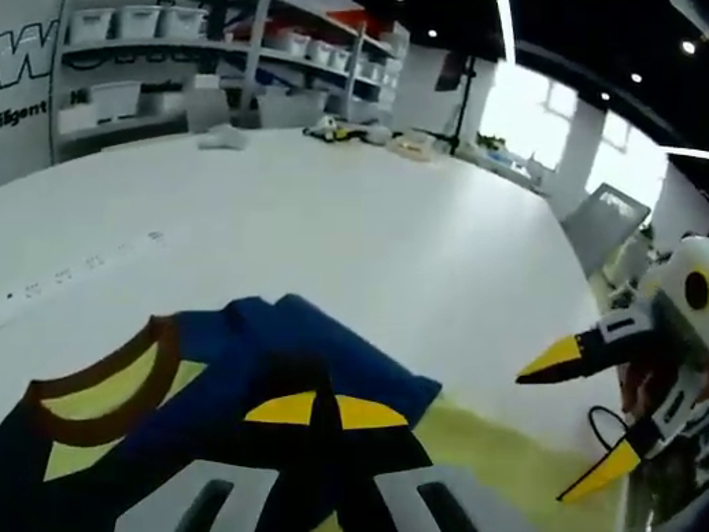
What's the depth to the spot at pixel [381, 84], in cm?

It's about 363.9 centimetres away.

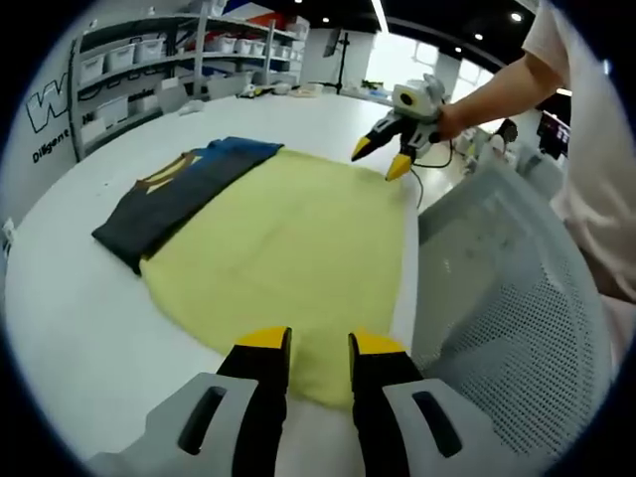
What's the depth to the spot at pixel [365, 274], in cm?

It's about 20.3 centimetres away.

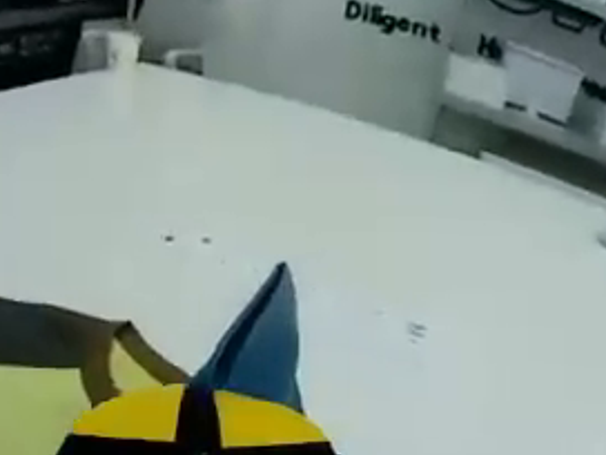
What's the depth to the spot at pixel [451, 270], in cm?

It's about 48.2 centimetres away.

